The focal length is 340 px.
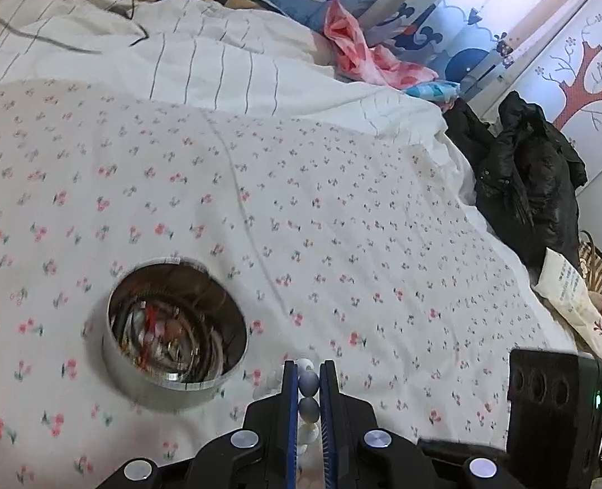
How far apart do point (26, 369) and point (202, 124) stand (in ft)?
1.187

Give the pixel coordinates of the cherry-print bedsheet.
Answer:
[362, 257]

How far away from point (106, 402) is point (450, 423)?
321 millimetres

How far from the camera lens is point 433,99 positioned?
980 millimetres

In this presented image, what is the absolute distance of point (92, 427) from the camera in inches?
6.25

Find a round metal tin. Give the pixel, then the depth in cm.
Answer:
(175, 335), 22.9 cm

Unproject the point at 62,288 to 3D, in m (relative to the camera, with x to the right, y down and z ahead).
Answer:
(-0.176, 0.027, 0.210)

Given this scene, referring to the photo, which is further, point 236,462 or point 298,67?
point 298,67

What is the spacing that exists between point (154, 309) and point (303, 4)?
1005 mm

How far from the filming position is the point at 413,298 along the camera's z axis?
1.357 feet

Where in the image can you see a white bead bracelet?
(309,389)

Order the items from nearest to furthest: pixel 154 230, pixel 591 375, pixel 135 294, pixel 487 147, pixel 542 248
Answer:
pixel 591 375
pixel 135 294
pixel 154 230
pixel 542 248
pixel 487 147

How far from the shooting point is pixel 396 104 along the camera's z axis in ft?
2.669

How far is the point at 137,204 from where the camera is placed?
0.989 ft

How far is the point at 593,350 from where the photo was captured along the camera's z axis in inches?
25.55

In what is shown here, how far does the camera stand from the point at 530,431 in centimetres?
15.1

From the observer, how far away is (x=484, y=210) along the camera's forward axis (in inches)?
31.90

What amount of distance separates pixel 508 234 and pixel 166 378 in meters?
0.844

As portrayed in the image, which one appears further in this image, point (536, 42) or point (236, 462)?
point (536, 42)

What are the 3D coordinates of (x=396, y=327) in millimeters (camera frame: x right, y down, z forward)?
(106, 91, 362)
